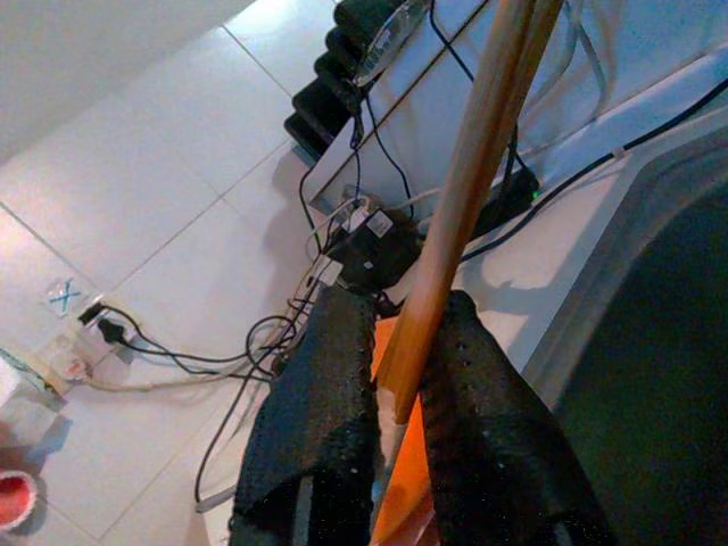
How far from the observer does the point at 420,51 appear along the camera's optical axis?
0.508 m

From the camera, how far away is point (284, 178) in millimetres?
951

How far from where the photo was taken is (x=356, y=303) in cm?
8.7

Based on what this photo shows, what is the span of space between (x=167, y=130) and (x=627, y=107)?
78.6 cm

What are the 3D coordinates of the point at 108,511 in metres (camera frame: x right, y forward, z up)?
(-0.424, 0.740, -0.401)

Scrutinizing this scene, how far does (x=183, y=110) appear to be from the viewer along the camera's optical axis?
2.935ft

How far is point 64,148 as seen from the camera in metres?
0.804

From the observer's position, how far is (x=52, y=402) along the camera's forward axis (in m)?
0.735

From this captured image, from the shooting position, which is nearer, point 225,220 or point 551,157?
point 551,157

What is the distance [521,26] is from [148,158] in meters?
0.911

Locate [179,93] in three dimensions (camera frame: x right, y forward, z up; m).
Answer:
(-0.372, 0.897, 0.346)

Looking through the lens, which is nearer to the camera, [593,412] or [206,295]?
[593,412]

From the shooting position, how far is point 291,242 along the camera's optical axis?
3.074ft

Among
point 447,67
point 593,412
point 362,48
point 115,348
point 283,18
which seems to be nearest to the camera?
point 593,412

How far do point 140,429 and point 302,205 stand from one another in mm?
516

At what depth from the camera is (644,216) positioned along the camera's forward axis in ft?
1.127

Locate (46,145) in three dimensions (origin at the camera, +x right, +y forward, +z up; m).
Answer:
(-0.566, 0.794, 0.217)

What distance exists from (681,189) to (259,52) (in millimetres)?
890

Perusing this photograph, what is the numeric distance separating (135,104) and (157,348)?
0.468 m

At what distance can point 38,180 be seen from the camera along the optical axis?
2.558 ft

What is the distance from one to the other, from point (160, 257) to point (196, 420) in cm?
30.3

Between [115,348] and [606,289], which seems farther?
[115,348]

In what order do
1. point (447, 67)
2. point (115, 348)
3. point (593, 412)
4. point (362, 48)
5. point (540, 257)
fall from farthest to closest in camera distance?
point (115, 348) > point (362, 48) > point (447, 67) > point (540, 257) > point (593, 412)
